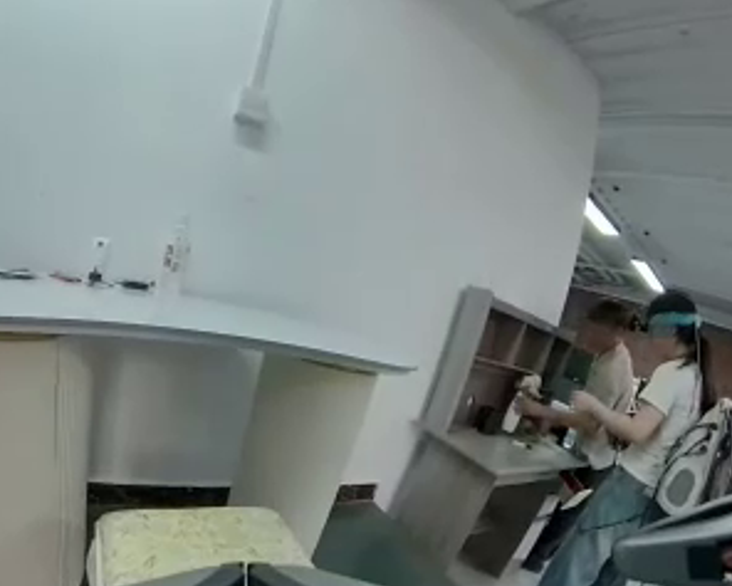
* **depth at the stool near (189, 545):** 0.43 m
* **pixel (72, 169) distance from viewpoint:** 0.75 m
* **which farther pixel (399, 117) or pixel (532, 124):** pixel (532, 124)
* **range to pixel (389, 60):** 1.30 m
* **d(pixel (389, 60), the stool near (189, 545)):** 1.51 m
